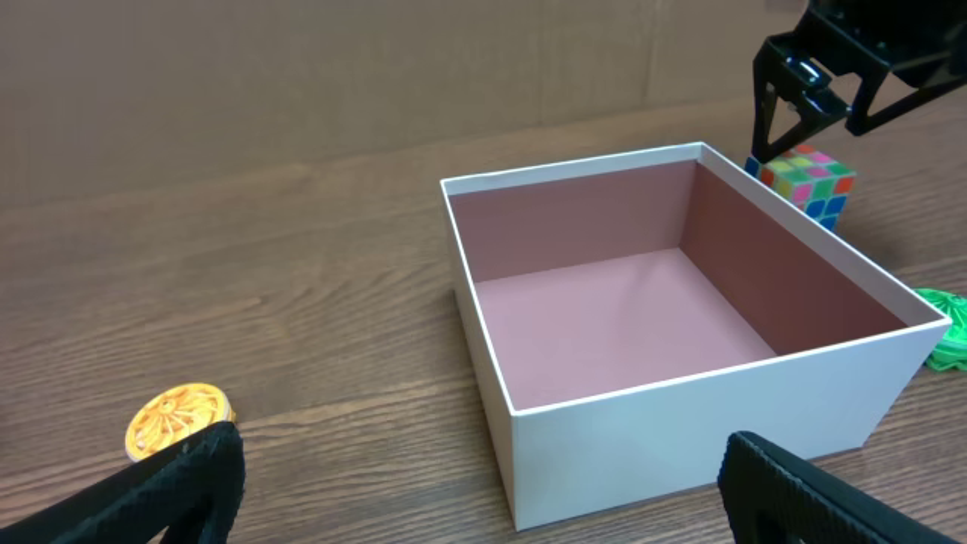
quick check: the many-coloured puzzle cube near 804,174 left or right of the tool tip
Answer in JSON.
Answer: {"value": "right"}
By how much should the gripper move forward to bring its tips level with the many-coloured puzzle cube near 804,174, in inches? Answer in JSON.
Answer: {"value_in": 12}
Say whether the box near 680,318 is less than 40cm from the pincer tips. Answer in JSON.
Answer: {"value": true}
